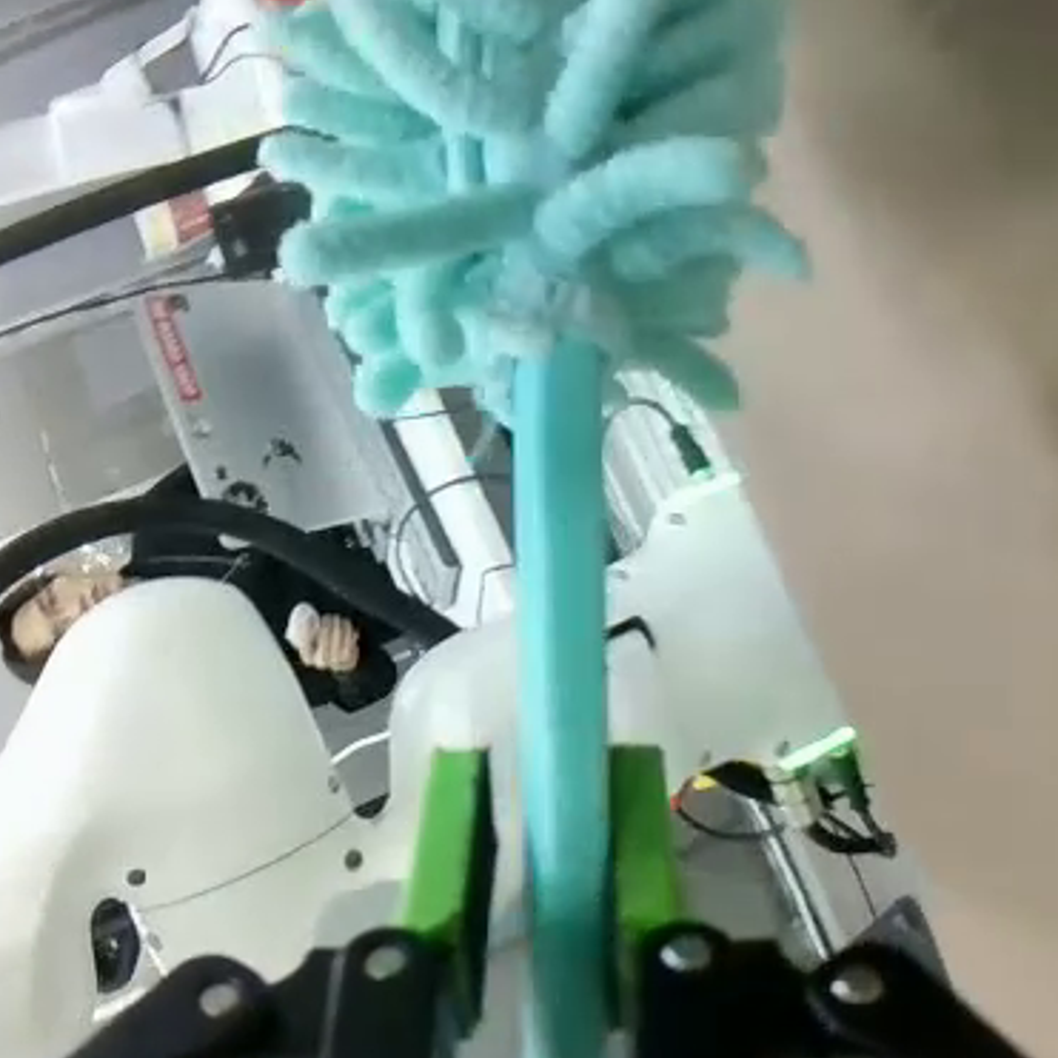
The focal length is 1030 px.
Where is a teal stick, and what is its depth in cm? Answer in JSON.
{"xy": [554, 577], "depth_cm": 11.5}
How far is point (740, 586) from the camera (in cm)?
45.3
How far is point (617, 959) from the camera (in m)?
0.118
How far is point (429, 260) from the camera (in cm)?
11.0
